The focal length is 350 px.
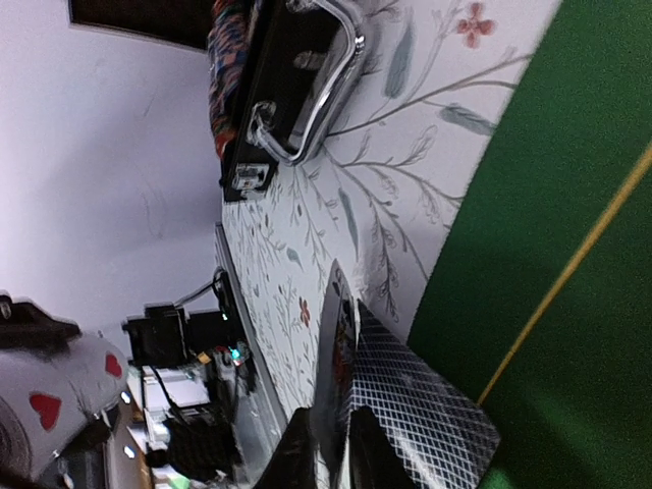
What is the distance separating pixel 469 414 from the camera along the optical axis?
8.7 centimetres

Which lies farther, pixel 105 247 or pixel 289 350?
pixel 105 247

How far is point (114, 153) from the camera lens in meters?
0.478

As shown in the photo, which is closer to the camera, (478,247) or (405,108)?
(478,247)

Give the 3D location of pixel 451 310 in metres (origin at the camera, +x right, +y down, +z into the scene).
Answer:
(0.037, 0.020, 0.098)

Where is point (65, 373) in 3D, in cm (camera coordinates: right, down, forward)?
(-9.7, 4.8, 9.6)

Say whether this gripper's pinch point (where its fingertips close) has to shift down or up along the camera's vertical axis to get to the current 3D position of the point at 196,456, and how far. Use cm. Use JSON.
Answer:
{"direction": "down", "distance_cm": 162.1}

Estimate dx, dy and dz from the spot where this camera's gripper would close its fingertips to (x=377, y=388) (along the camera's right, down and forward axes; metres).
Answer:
(0.016, 0.000, 0.023)

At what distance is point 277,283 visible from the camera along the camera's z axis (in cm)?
27.0

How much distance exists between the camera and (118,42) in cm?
38.5

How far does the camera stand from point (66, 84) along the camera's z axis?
0.382 m

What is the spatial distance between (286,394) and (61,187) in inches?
20.06

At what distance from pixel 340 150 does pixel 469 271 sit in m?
0.091

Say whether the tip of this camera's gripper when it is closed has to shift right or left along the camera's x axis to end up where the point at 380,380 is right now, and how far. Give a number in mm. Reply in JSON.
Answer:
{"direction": "right", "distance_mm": 17}

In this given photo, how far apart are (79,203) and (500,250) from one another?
0.633 metres

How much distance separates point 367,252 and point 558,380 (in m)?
0.092

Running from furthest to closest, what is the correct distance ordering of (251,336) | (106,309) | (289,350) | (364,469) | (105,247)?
(106,309), (105,247), (251,336), (289,350), (364,469)

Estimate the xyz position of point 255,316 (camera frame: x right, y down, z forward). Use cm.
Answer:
(-7.8, 7.9, 36.0)

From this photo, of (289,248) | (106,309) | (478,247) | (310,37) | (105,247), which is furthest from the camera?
(106,309)

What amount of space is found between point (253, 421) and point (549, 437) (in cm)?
46.8

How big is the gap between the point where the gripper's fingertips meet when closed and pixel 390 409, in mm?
26

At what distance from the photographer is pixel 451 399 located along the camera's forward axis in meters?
0.093

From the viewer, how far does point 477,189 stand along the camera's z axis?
0.282 feet

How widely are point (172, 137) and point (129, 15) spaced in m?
0.224

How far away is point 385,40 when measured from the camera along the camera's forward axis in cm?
11.7

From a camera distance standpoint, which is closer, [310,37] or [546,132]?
[546,132]

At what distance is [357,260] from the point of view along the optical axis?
0.152 m
